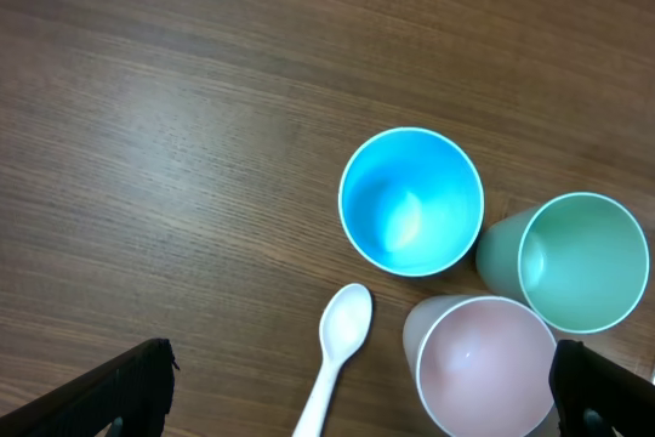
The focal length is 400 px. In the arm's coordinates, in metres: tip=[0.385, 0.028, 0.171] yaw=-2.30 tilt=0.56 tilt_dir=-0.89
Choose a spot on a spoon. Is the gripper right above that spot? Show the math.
Spoon: pixel (346, 319)
Spot straight below the gripper: (336, 293)
Gap right in the picture: about 0.008 m
Gap up in the picture: about -0.017 m
Picture right, in the arm's axes = (cos(yaw), sin(yaw)) = (cos(-2.30), sin(-2.30)) = (-0.666, -0.746)
Picture up, in the arm's axes = (-sin(yaw), cos(yaw)) = (0.746, -0.666)
Move = gap right * picture right + gap up * picture up = 0.008 * (-0.666, -0.746) + (-0.017) * (0.746, -0.666) = (-0.018, 0.005) m
New position = tip + move = (0.385, 0.028) + (-0.018, 0.005) = (0.367, 0.033) m
Distance to move = sqrt((-0.018)^2 + 0.005^2) = 0.019 m
Lined up (within 0.02 m)? 0.019 < 0.02, so yes
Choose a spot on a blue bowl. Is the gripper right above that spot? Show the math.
Blue bowl: pixel (410, 186)
Spot straight below the gripper: (336, 293)
Gap right in the picture: about 0.051 m
Gap up in the picture: about 0.075 m
Picture right, in the arm's axes = (cos(yaw), sin(yaw)) = (cos(-2.30), sin(-2.30)) = (-0.666, -0.746)
Picture up, in the arm's axes = (-sin(yaw), cos(yaw)) = (0.746, -0.666)
Move = gap right * picture right + gap up * picture up = 0.051 * (-0.666, -0.746) + 0.075 * (0.746, -0.666) = (0.022, -0.088) m
New position = tip + move = (0.385, 0.028) + (0.022, -0.088) = (0.407, -0.060) m
Distance to move = sqrt(0.022^2 + (-0.088)^2) = 0.091 m
Lined up (within 0.02 m)? 0.091 >= 0.02, so no
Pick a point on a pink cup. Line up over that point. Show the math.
Pink cup: pixel (451, 339)
Spot straight below the gripper: (336, 293)
Gap right in the picture: about 0.082 m
Gap up in the picture: about -0.032 m
Picture right, in the arm's axes = (cos(yaw), sin(yaw)) = (cos(-2.30), sin(-2.30)) = (-0.666, -0.746)
Picture up, in the arm's axes = (-sin(yaw), cos(yaw)) = (0.746, -0.666)
Move = gap right * picture right + gap up * picture up = 0.082 * (-0.666, -0.746) + (-0.032) * (0.746, -0.666) = (-0.078, -0.040) m
New position = tip + move = (0.385, 0.028) + (-0.078, -0.040) = (0.307, -0.012) m
Distance to move = sqrt((-0.078)^2 + (-0.040)^2) = 0.088 m
Lined up before the move (within 0.02 m)? 0.088 >= 0.02, so no
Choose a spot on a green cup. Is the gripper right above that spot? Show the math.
Green cup: pixel (564, 254)
Spot straight below the gripper: (336, 293)
Gap right in the picture: about 0.159 m
Gap up in the picture: about 0.029 m
Picture right, in the arm's axes = (cos(yaw), sin(yaw)) = (cos(-2.30), sin(-2.30)) = (-0.666, -0.746)
Picture up, in the arm's axes = (-sin(yaw), cos(yaw)) = (0.746, -0.666)
Move = gap right * picture right + gap up * picture up = 0.159 * (-0.666, -0.746) + 0.029 * (0.746, -0.666) = (-0.084, -0.138) m
New position = tip + move = (0.385, 0.028) + (-0.084, -0.138) = (0.301, -0.110) m
Distance to move = sqrt((-0.084)^2 + (-0.138)^2) = 0.162 m
Lined up (within 0.02 m)? 0.162 >= 0.02, so no
